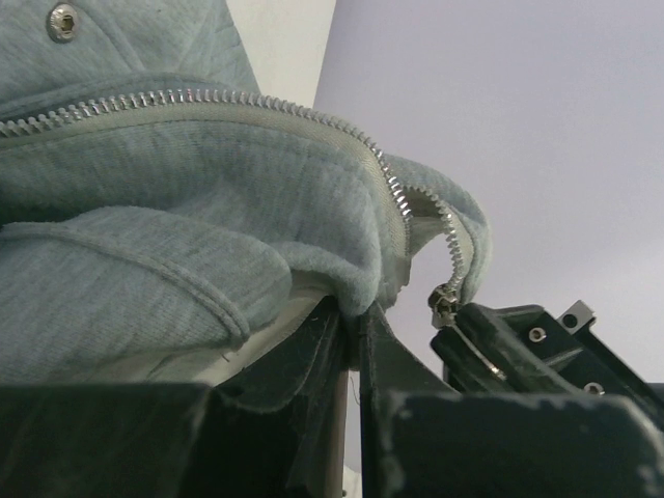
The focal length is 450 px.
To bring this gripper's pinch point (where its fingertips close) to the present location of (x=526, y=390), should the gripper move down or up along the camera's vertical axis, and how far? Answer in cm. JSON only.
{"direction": "down", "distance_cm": 2.2}

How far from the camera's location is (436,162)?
72.1 cm

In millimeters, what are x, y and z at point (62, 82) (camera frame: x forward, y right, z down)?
(168, -96, -60)

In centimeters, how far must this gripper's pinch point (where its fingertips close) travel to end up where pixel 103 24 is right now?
14.6

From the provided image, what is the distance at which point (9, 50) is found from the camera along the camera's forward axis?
0.15m

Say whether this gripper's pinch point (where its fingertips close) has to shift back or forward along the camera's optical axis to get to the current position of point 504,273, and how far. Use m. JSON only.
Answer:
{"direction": "forward", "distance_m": 0.548}

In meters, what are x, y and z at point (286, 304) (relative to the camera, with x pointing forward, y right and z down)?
(0.125, -0.012, 0.015)

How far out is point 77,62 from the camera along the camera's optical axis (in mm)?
173

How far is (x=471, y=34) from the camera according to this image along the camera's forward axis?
2.364 ft

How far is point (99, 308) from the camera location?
0.10 m

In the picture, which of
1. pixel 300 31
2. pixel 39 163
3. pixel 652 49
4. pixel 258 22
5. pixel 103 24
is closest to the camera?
pixel 39 163

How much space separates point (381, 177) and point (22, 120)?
0.10 meters

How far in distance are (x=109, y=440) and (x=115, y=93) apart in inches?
4.96

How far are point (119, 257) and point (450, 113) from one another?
27.52 inches

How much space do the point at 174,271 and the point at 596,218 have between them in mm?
733

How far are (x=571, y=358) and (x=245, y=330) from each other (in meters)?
0.13

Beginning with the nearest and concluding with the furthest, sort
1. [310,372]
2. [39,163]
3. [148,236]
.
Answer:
1. [310,372]
2. [148,236]
3. [39,163]

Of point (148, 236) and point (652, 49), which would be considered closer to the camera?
point (148, 236)

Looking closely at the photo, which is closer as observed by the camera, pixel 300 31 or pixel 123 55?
pixel 123 55

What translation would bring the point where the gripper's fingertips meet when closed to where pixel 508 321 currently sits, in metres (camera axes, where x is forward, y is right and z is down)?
(0.024, 0.063, 0.010)

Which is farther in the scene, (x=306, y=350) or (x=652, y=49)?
(x=652, y=49)

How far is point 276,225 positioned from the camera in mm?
135

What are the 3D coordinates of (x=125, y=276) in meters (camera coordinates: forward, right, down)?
(0.103, -0.046, 0.006)

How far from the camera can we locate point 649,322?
26.40 inches

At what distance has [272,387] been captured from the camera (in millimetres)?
76

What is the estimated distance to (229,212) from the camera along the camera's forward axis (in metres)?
0.14
